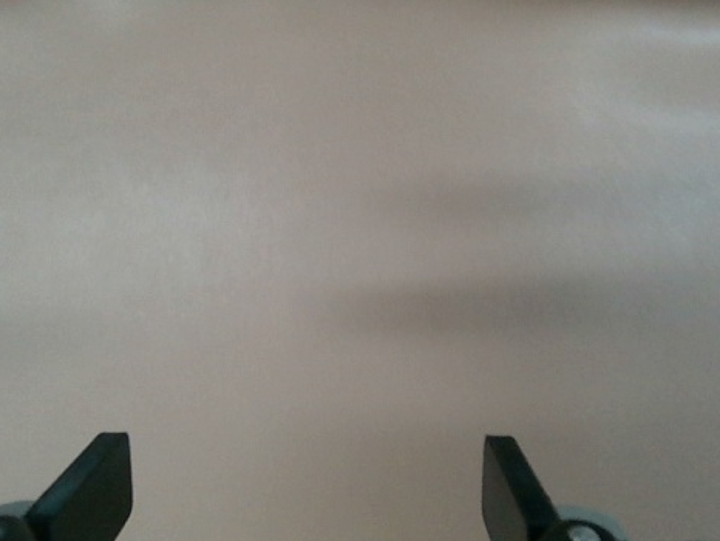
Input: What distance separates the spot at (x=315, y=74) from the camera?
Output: 46.5 cm.
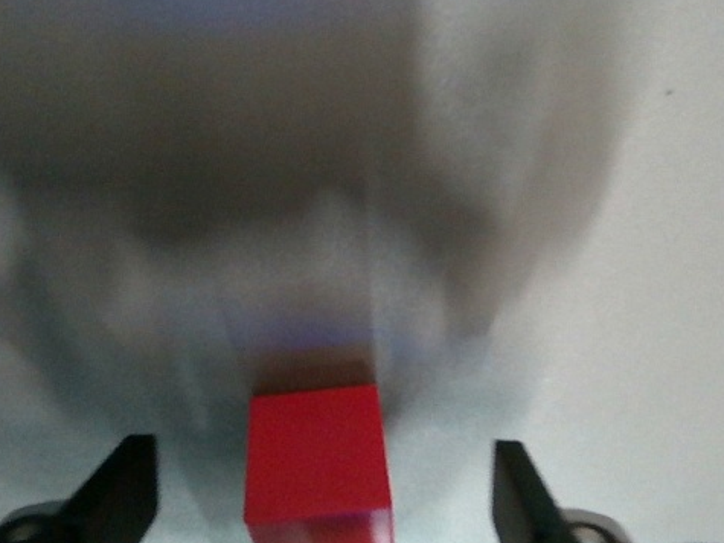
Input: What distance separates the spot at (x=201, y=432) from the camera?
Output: 17.0 cm.
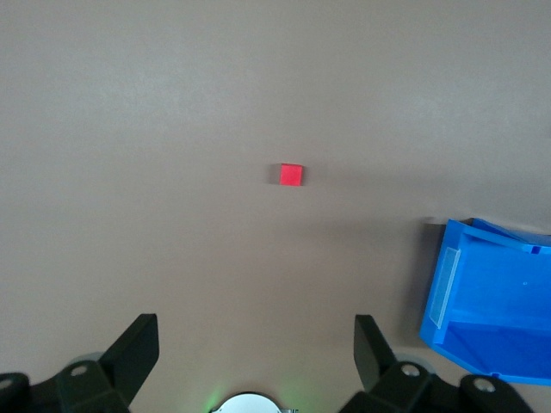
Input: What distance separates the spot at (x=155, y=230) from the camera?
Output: 63.2 cm.
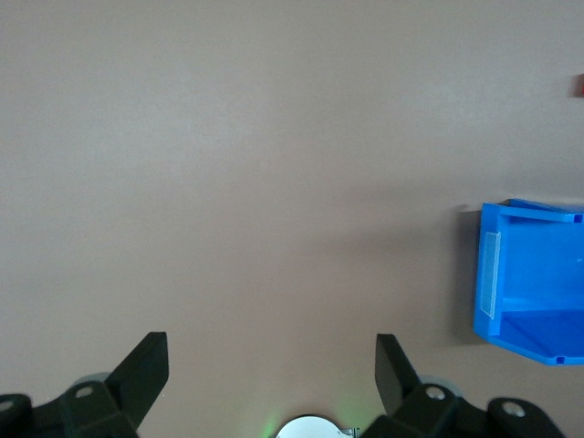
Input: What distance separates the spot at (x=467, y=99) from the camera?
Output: 61.3 cm.
